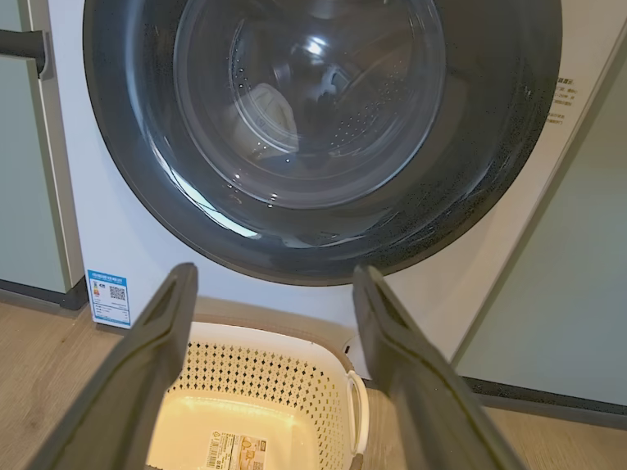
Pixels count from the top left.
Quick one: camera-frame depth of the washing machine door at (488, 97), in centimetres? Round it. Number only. 41
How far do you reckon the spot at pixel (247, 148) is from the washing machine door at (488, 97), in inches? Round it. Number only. 11
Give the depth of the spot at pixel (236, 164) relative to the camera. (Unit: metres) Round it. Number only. 0.53
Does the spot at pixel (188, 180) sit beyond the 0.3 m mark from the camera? yes
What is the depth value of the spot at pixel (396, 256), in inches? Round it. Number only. 20
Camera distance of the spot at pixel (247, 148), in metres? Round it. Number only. 0.52
